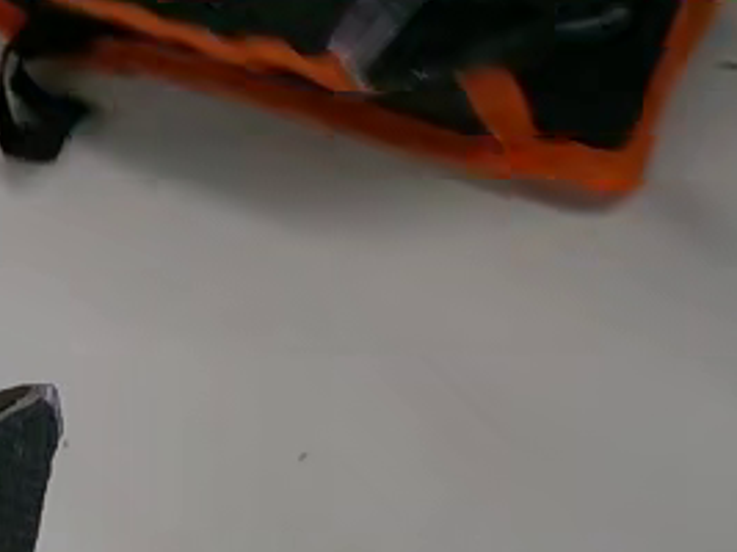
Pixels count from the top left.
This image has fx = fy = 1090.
Give me the depth of the spot at <324, 509>. Report lengths in inches. Leave out the unit.
8
Between the spot at <503, 120> and the spot at <175, 51>, which is nearer the lens?
spot at <503, 120>
Determine the additional camera distance of the black strap at <26, 95> over the spot at <34, 459>. Report lengths in inches. Leave out the unit.
7
what is distance of the spot at <561, 1> to the camera
Report lengths in inches. Leave out the unit.
8
